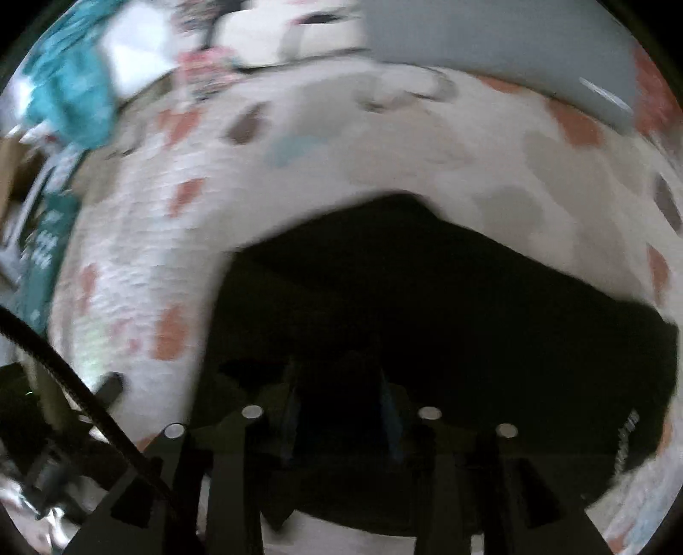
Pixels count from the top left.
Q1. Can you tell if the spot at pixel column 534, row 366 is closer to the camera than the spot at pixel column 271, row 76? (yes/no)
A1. yes

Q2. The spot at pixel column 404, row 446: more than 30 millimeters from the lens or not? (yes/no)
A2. yes

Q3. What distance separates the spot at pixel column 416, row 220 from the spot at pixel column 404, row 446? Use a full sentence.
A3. The actual distance between the spot at pixel column 416, row 220 and the spot at pixel column 404, row 446 is close to 129 millimeters.

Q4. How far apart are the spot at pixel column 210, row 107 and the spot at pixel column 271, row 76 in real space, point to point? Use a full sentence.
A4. The distance separating the spot at pixel column 210, row 107 and the spot at pixel column 271, row 76 is roughly 111 millimeters.

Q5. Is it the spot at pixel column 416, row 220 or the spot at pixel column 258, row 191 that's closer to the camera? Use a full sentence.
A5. Measured from the camera, the closer of the spot at pixel column 416, row 220 and the spot at pixel column 258, row 191 is the spot at pixel column 416, row 220.

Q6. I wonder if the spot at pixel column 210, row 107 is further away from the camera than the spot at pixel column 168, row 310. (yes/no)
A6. yes

